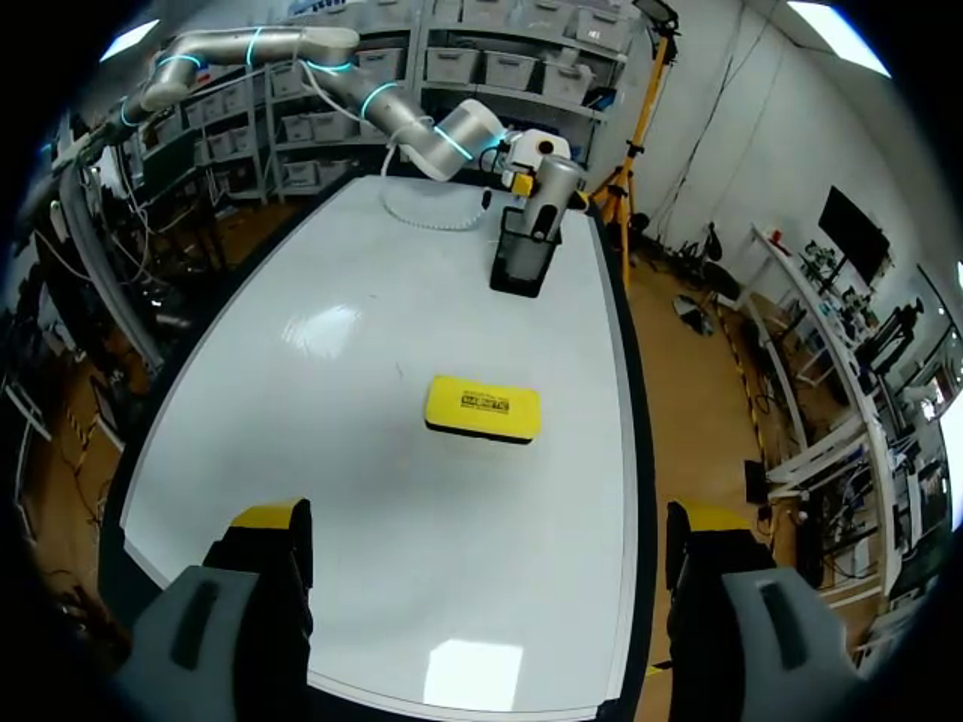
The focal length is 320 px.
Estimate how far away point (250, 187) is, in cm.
192.0
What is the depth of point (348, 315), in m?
0.374
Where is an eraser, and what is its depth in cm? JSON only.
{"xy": [482, 411], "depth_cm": 29.7}
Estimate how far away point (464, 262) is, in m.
0.469
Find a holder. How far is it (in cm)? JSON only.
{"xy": [525, 256], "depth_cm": 38.8}
